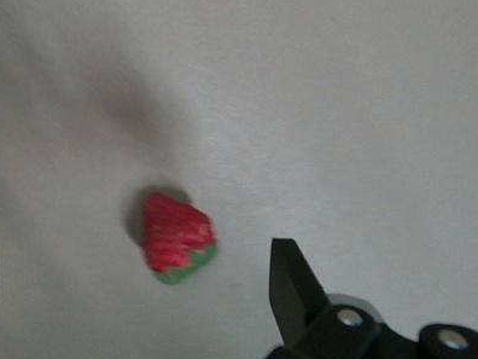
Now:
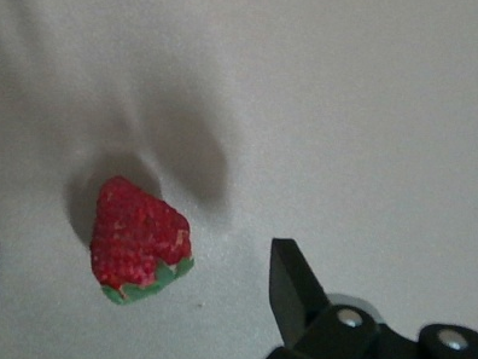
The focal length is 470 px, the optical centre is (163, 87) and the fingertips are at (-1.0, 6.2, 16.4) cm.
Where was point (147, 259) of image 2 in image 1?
[181, 248]
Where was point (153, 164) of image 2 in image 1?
[181, 181]
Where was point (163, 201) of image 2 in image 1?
[191, 206]
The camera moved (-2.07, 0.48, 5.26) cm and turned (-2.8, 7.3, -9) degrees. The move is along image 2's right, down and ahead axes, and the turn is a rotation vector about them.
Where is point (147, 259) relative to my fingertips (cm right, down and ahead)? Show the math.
Match in image 1: (181, 248)
Lens distortion: small
With the camera's turn undone = (181, 248) rotated by (2.8, -7.3, 9) degrees = (98, 220)
Shift in x = 98 − 147 = -49 px
Pixels from centre = 98 − 163 = -65 px
Depth = (focal length × move right − pixels from centre × move ahead) ÷ shift = (470 × (-2.07) − (-65) × 5.26) ÷ (-49) = (-972.9 − (-341.9)) ÷ (-49) = -631 ÷ (-49) = 12.9 cm
Right of the camera = (x − centre x) × depth ÷ focal length = (147 − 163) × 12.9 ÷ 470 = -0.4 cm
Down from the camera = (y − centre y) × depth ÷ focal length = (259 − 87) × 12.9 ÷ 470 = 4.7 cm
Offset = (right, down, depth) − fingertips = (-0.4, 4.7, 12.9) − (-1.0, 6.2, 16.4) = (0.6, -1.5, -3.5) cm
Is that point where the fingertips would close? maybe
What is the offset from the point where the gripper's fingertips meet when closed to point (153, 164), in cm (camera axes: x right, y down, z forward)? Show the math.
Match in image 1: (181, 181)
Lens distortion: small
With the camera's turn undone = (181, 181) rotated by (2.8, -7.3, 9) degrees = (108, 155)
Shift in x = 108 − 153 = -45 px
Pixels from centre = 108 − 163 = -55 px
Depth = (focal length × move right − pixels from centre × move ahead) ÷ shift = (470 × (-2.07) − (-55) × 5.26) ÷ (-45) = (-972.9 − (-289.3)) ÷ (-45) = -683.6 ÷ (-45) = 15.2 cm
Right of the camera = (x − centre x) × depth ÷ focal length = (153 − 163) × 15.2 ÷ 470 = -0.3 cm
Down from the camera = (y − centre y) × depth ÷ focal length = (164 − 87) × 15.2 ÷ 470 = 2.5 cm
Offset = (right, down, depth) − fingertips = (-0.3, 2.5, 15.2) − (-1.0, 6.2, 16.4) = (0.7, -3.7, -1.2) cm
Is that point where the fingertips would close? no
